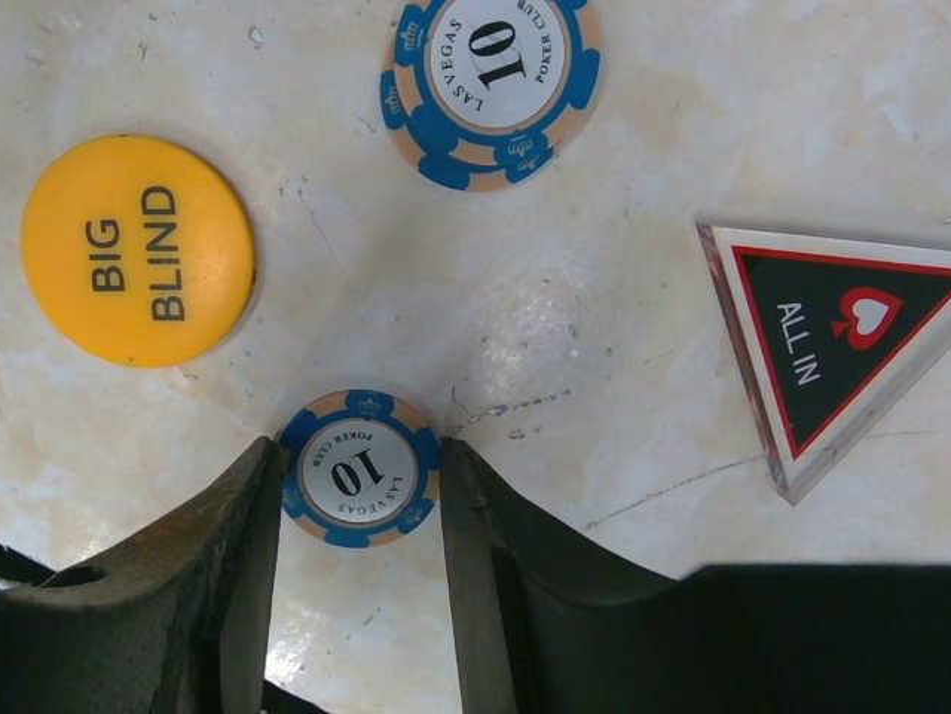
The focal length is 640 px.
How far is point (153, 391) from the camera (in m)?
0.147
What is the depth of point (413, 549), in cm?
16.0
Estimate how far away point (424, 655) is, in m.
0.169
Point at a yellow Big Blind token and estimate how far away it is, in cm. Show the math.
Location: (137, 241)
Opposite edges: (21, 251), (253, 251)
Span in the image = 253 − 21 = 232 px
True span ≈ 4.9 cm
Distance from the camera = focal length × true span ÷ span in the image = 640 × 4.9 ÷ 232 = 13.5 cm
